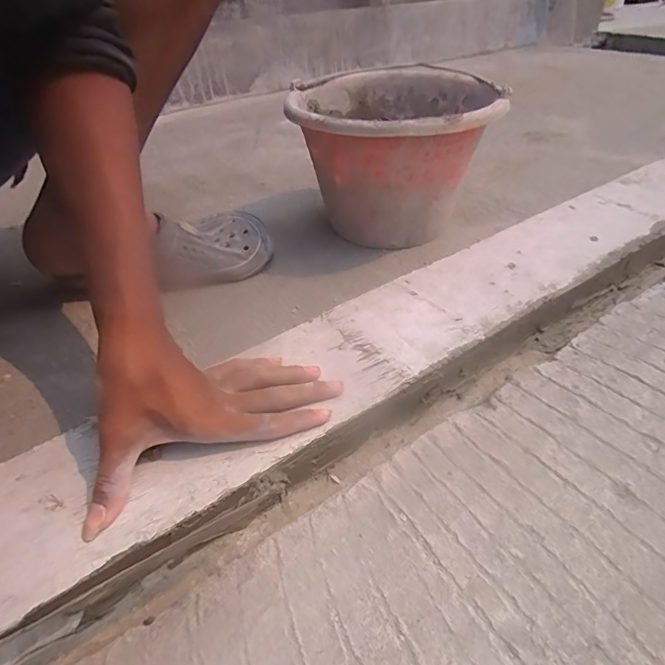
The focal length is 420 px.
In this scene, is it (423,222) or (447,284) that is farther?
(423,222)

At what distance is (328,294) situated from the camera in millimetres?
465

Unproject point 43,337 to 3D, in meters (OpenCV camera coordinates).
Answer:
(-0.295, 0.005, 0.431)

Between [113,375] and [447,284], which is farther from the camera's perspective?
[447,284]

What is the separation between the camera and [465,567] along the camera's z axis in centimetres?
25.3

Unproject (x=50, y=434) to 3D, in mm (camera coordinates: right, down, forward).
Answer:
(-229, 82, 343)

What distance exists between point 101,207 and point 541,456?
35.9 centimetres

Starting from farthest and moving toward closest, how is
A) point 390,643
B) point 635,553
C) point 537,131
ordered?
point 537,131, point 635,553, point 390,643

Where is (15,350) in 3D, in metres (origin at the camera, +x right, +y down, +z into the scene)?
(-0.314, 0.018, 0.420)

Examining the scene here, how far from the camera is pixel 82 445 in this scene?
321mm

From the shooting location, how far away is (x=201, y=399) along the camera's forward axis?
0.979 ft

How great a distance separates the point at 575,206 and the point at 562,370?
0.309 m

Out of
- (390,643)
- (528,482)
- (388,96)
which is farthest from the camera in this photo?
(388,96)

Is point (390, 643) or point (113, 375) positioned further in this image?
point (113, 375)

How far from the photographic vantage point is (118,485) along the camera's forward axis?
27.5 cm

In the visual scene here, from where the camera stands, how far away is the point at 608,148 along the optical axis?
0.752m

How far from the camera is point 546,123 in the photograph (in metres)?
0.880

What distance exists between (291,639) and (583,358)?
331 millimetres

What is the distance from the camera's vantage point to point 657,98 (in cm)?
105.2

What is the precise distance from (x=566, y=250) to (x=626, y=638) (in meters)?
0.392

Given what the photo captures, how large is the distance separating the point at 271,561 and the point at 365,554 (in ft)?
0.198

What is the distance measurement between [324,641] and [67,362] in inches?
13.07

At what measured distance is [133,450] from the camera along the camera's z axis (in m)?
0.280
